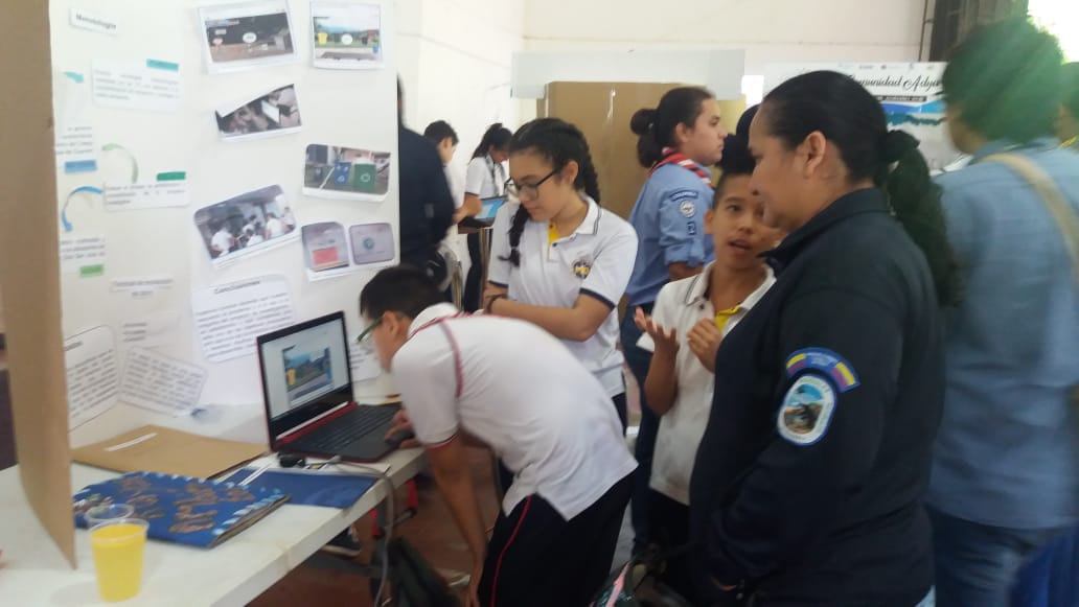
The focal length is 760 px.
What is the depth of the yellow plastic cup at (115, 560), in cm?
103.3
